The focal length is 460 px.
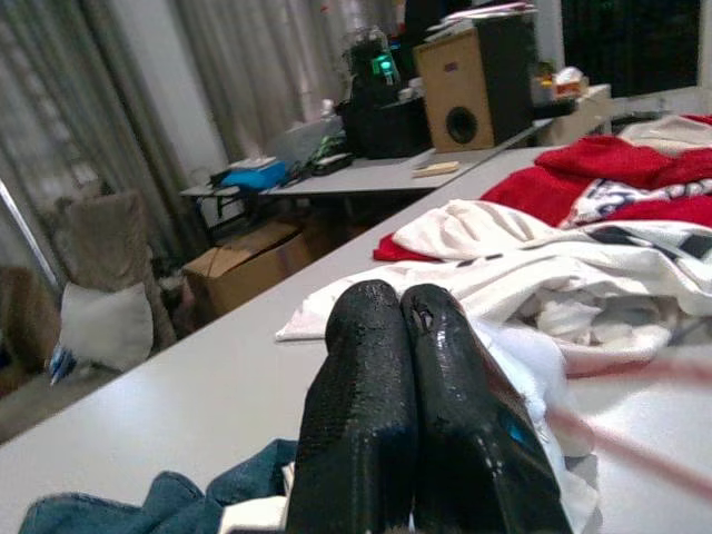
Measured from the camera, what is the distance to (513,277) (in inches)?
18.13

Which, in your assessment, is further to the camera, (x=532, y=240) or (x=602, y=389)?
(x=532, y=240)

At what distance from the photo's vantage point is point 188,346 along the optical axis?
675 mm

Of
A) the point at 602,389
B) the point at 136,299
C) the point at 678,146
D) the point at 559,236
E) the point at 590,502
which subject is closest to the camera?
the point at 590,502

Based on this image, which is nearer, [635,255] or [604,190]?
[635,255]

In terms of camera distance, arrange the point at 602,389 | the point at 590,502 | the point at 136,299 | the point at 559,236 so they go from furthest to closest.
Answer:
the point at 136,299 → the point at 559,236 → the point at 602,389 → the point at 590,502

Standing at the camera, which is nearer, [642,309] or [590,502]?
[590,502]

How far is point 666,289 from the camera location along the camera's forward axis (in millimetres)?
417

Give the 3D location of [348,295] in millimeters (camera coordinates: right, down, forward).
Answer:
(-2, 5, 89)

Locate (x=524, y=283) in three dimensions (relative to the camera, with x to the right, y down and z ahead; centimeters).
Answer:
(16.3, 1.3, 43.9)

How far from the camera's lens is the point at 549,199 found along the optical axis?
66.2 centimetres

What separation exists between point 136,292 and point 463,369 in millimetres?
1295

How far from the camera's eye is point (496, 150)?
1220 mm

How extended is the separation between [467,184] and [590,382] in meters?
0.679

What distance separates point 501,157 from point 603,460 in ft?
3.118

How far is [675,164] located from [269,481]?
23.69 inches

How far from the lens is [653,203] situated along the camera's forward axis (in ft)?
1.752

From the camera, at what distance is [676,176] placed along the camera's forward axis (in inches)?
21.60

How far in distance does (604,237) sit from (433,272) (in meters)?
0.215

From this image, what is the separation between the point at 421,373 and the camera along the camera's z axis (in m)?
0.069

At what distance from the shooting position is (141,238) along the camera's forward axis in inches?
49.14

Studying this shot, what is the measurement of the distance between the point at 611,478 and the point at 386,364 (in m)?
0.337

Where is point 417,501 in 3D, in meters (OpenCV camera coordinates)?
(0.009, 0.034, 0.066)
